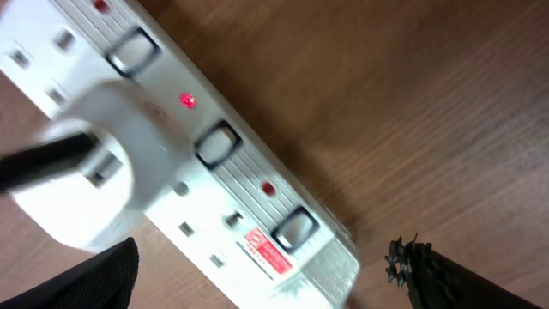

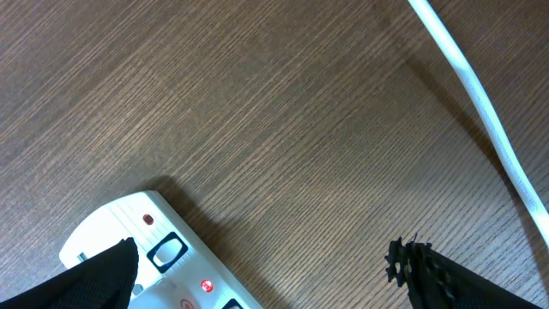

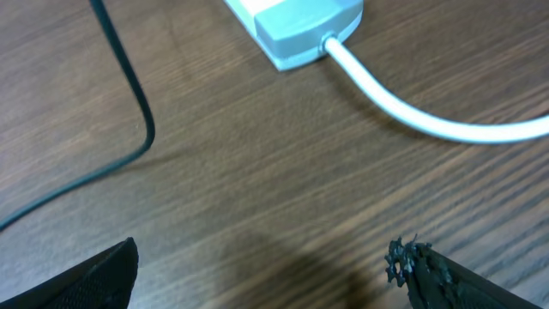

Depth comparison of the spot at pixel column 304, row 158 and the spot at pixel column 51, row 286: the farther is the spot at pixel column 304, row 158.
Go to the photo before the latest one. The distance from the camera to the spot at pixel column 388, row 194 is 7.1 inches.
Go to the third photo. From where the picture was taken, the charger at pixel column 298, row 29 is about 6.0 inches away.
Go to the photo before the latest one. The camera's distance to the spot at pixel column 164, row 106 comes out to 7.9 inches.
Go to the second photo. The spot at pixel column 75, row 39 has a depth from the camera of 8.5 inches.
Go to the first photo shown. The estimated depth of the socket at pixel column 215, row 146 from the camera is 4.9 inches.
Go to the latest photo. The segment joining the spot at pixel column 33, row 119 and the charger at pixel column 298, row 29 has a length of 7.5 inches.
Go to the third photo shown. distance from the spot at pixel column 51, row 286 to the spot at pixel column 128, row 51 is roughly 7.5 inches
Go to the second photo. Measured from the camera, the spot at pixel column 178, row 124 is 7.8 inches away.
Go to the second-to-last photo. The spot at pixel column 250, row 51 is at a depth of 7.9 inches.
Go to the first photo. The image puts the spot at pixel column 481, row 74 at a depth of 4.9 inches.
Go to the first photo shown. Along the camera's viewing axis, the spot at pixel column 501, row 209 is 5.5 inches out.
